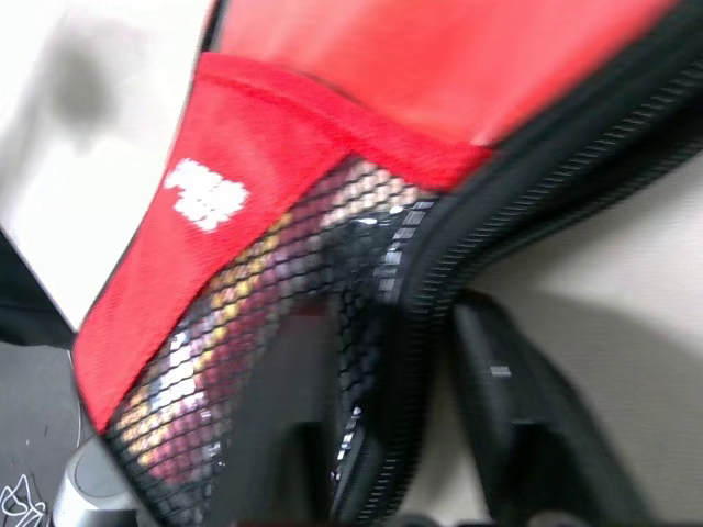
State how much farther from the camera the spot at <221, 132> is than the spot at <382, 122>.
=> ~2.2 cm
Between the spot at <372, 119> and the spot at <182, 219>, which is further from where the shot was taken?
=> the spot at <182, 219>
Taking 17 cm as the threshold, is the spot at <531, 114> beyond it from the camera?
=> no
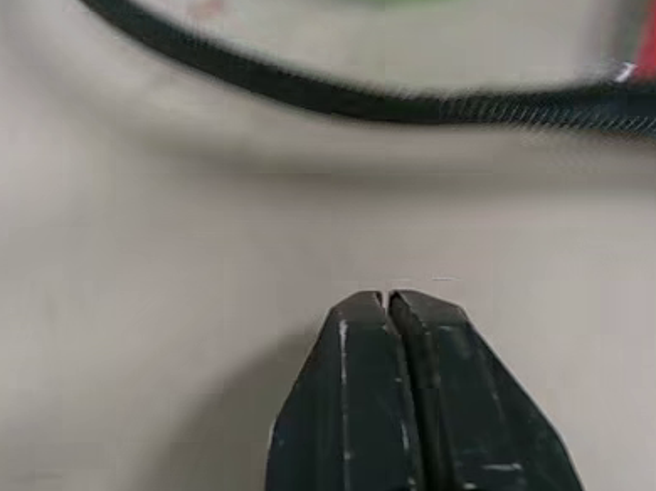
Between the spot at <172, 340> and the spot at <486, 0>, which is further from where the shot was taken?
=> the spot at <486, 0>
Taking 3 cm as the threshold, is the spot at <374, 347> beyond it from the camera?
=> yes
